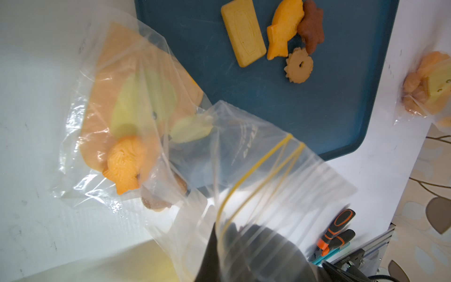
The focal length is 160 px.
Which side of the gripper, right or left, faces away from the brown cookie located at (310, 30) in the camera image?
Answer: Left
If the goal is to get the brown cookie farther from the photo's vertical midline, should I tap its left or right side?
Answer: Left
